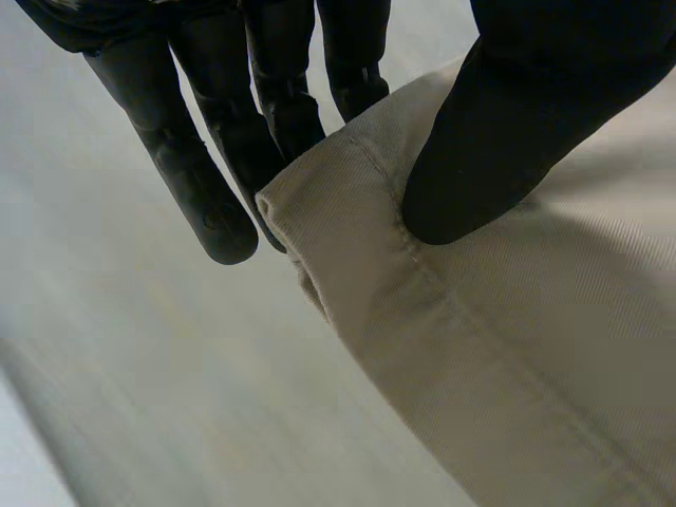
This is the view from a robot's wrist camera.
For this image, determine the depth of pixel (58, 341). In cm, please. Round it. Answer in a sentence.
That's 55 cm.
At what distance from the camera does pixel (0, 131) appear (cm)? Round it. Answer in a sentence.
It's about 65 cm away.
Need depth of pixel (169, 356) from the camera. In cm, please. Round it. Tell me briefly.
54 cm or so.
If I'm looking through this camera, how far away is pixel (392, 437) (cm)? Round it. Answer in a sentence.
The camera is 51 cm from pixel (392, 437).
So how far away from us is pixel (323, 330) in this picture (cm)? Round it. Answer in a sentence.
The camera is 54 cm from pixel (323, 330).
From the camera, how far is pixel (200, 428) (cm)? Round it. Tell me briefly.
Roughly 52 cm from the viewpoint.
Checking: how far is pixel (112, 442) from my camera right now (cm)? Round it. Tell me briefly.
Approximately 52 cm.
